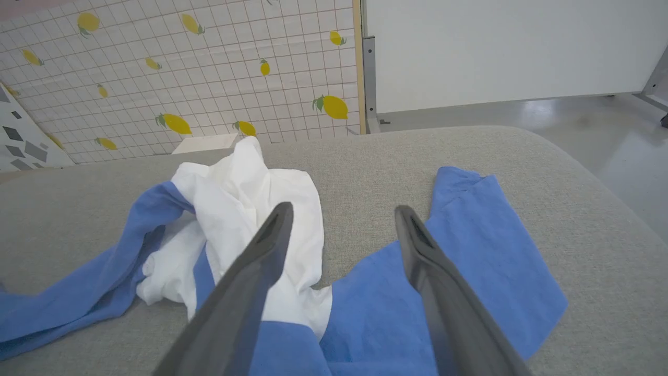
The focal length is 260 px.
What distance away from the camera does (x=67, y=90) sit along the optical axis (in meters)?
0.88

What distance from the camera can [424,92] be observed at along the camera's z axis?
97.6 centimetres

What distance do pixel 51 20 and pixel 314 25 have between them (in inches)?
31.77

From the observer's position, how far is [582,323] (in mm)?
181

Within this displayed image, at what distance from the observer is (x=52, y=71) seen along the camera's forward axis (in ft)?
2.74

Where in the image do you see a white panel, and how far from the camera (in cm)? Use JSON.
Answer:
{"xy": [496, 47], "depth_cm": 86.5}

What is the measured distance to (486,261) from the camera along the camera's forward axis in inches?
8.50

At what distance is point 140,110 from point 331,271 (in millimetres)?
1050

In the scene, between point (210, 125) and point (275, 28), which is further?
point (210, 125)

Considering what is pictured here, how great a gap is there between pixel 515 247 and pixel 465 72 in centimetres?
90.5

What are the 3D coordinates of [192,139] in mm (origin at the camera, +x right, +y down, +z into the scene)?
(-538, -181, 988)

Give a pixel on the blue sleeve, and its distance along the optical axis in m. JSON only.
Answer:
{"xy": [469, 251], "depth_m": 0.224}

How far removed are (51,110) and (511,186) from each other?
4.791 ft

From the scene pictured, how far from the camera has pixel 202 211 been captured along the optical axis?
21.6 cm

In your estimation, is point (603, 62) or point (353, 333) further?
point (603, 62)

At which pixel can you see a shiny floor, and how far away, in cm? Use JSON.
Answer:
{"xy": [600, 136], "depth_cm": 91.8}

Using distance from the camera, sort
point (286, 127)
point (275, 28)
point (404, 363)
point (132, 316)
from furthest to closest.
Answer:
point (286, 127)
point (275, 28)
point (132, 316)
point (404, 363)

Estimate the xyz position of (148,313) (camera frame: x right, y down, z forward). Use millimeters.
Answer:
(-159, 110, 219)

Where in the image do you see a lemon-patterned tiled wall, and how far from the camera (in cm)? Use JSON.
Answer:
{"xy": [183, 68], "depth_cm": 82.1}

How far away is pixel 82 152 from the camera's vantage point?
1.06 m

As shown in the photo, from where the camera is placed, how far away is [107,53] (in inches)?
31.26
